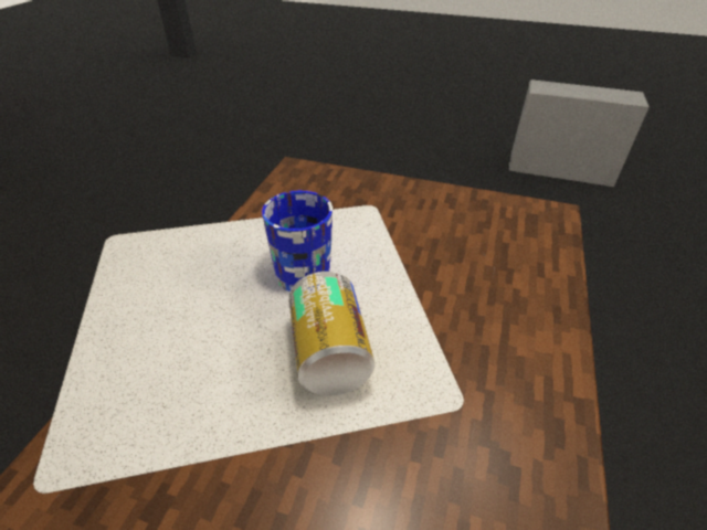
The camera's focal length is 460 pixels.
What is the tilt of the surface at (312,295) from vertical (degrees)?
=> 69 degrees.
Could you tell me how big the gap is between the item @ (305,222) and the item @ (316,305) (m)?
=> 0.037 metres.
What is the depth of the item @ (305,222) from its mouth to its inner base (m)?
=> 0.093 metres.
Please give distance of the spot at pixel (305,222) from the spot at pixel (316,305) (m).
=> 0.160 metres.
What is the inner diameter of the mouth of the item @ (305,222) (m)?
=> 0.074 metres.
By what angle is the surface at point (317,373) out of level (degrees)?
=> 90 degrees.
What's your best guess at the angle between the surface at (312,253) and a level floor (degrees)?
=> 87 degrees.
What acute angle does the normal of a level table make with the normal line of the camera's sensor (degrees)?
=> 49 degrees.
